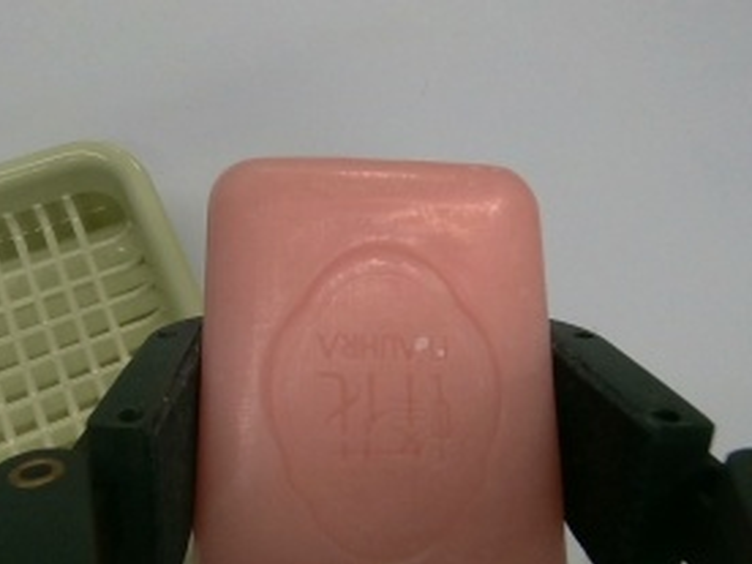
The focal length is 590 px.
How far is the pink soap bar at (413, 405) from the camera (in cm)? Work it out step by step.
Real size ≈ 4.4 cm
Endpoints: (202, 405), (551, 405)
Apparent size = 551 − 202 = 349 px
Distance from the camera = focal length × real size ÷ apparent size = 590 × 4.4 ÷ 349 = 7.4 cm
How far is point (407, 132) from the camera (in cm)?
22.4
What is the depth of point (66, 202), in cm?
18.0
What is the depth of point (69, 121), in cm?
21.3
